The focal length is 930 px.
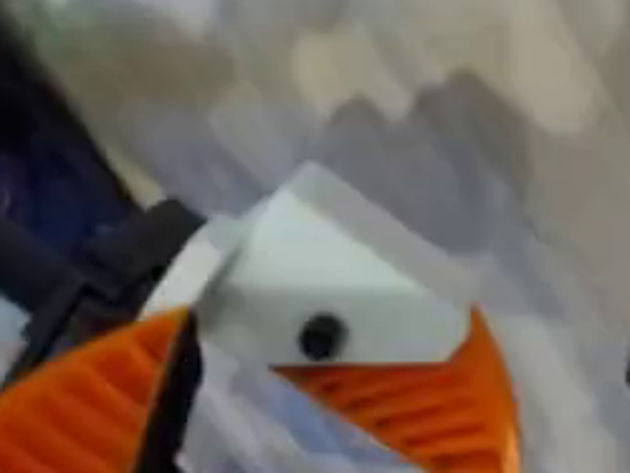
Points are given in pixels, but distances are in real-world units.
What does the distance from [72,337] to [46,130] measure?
220 millimetres

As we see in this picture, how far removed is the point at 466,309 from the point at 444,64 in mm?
171

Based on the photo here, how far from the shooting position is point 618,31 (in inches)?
12.67

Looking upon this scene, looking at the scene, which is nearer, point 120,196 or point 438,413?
point 438,413

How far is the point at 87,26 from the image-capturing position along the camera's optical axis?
0.393 m

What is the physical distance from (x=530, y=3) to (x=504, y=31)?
1.3cm

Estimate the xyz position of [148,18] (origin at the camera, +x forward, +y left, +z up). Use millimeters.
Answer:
(382, 65, 86)

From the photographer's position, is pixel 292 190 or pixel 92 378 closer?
pixel 92 378

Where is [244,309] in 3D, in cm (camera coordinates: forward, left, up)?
(20.4, 1.5, -1.6)

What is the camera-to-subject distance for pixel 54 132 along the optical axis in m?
0.404

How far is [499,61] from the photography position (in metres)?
0.340

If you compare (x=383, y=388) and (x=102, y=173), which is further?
(x=102, y=173)

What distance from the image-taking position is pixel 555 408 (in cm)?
38.1

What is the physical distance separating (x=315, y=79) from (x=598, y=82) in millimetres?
108

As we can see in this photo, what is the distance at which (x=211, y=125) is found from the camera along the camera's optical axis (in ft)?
1.278

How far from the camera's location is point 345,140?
0.371 metres

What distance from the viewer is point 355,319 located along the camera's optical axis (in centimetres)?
20.1

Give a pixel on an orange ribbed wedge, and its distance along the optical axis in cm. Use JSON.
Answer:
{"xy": [370, 370], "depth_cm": 21.2}
